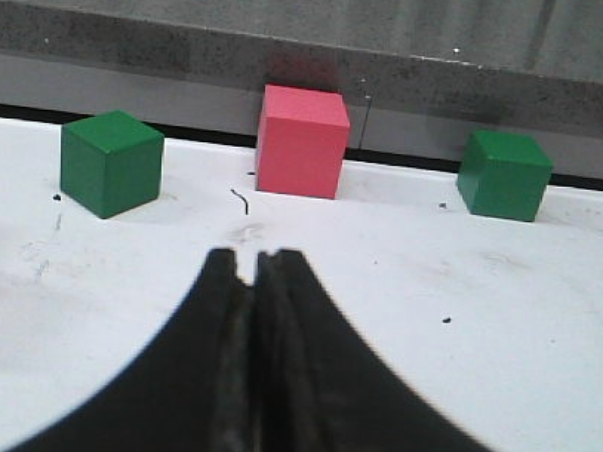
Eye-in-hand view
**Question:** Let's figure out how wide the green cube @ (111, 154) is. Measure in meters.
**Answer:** 0.063 m

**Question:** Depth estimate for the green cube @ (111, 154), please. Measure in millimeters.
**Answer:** Roughly 445 mm from the viewpoint.

